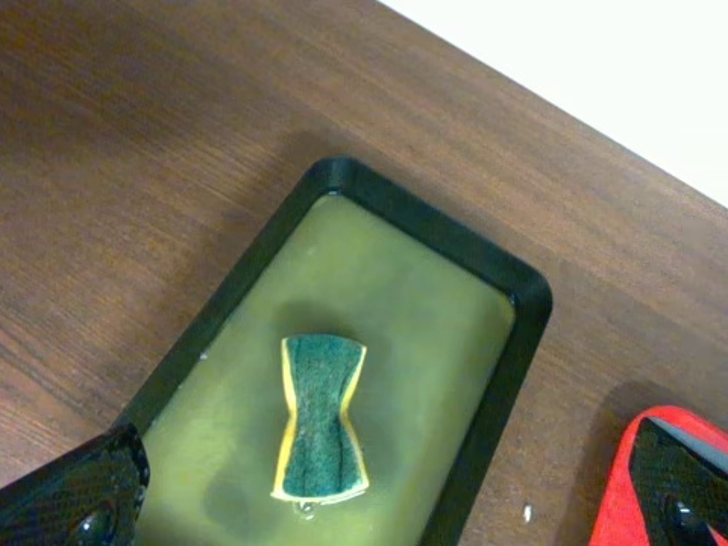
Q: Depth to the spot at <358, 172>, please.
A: roughly 13.8 inches
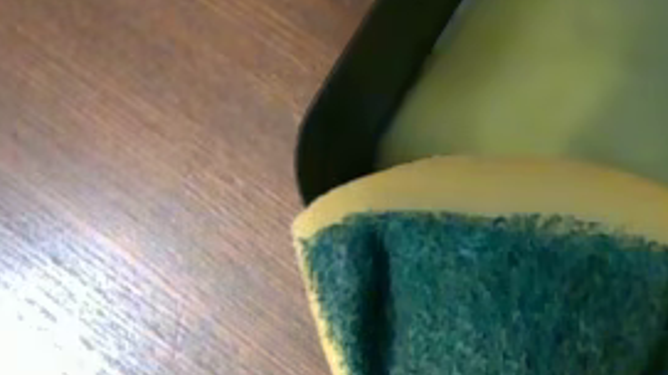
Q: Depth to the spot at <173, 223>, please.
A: roughly 10.9 inches
